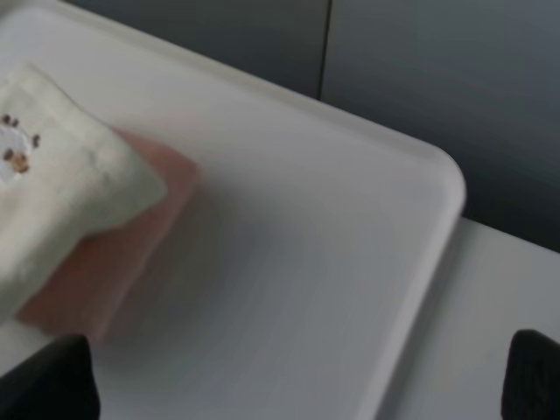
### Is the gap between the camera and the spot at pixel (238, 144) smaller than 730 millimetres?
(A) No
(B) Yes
B

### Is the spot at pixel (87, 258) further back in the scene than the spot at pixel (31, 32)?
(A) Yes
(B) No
B

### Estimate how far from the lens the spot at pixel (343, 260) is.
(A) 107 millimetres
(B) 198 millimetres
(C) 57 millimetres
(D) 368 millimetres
D

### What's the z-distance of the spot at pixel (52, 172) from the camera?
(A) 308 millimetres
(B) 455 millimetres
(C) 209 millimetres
A

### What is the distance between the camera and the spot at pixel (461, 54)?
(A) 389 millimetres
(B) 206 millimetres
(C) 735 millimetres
A

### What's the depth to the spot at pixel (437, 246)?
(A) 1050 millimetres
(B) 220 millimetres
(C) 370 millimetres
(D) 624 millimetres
C

